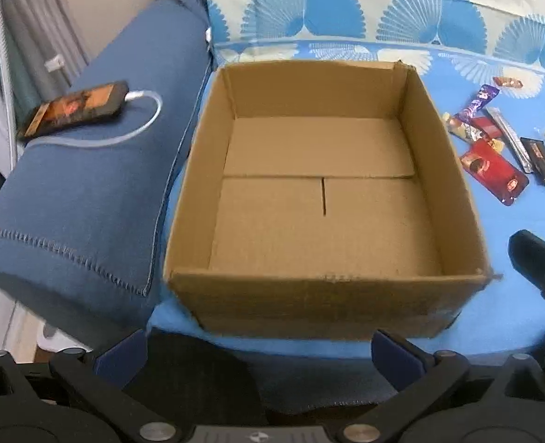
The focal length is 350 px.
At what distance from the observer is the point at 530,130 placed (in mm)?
514

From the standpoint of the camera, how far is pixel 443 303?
0.277m

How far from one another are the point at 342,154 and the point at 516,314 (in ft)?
1.036

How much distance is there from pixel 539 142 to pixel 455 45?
1.045 ft

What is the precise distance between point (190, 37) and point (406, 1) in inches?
18.39

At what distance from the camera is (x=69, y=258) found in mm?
276

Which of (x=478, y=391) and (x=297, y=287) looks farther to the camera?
(x=297, y=287)

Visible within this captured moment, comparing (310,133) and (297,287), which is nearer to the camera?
(297,287)

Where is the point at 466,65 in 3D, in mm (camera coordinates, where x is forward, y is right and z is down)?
(641, 441, -363)

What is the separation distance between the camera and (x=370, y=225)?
0.399 meters

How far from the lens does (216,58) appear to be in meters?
0.710

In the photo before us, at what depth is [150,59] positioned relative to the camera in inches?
18.90

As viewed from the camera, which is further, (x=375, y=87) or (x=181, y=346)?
(x=375, y=87)

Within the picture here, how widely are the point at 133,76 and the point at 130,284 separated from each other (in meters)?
0.299

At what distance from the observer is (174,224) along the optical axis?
0.286 meters

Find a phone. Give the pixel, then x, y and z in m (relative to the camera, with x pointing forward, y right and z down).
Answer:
(78, 108), at (0.362, -0.236, -0.143)

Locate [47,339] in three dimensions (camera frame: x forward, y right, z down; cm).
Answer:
(81.1, -65.5, 33.2)

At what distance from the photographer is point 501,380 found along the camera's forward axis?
69 millimetres
